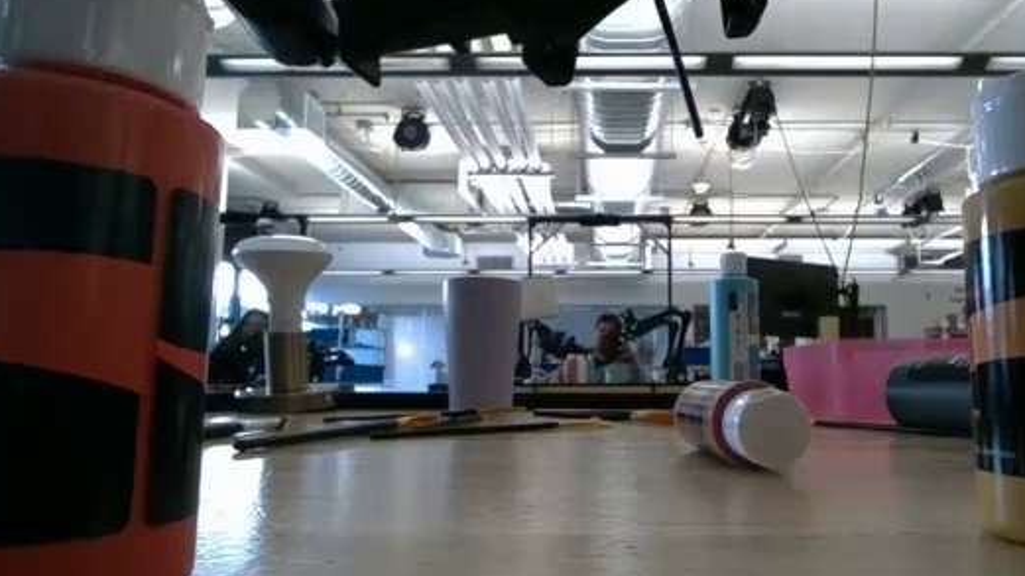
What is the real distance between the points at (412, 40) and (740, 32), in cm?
23.9
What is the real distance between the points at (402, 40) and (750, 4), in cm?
25.2
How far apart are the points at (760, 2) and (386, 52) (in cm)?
26.9
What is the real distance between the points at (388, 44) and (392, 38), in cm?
0.7
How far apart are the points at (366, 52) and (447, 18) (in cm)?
6.8
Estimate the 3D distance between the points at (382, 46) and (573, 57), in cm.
14.5
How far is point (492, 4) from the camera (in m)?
0.402
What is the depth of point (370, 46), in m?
0.439
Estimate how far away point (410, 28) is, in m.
0.426
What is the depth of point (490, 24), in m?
0.424
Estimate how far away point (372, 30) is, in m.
0.428
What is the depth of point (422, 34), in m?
0.430
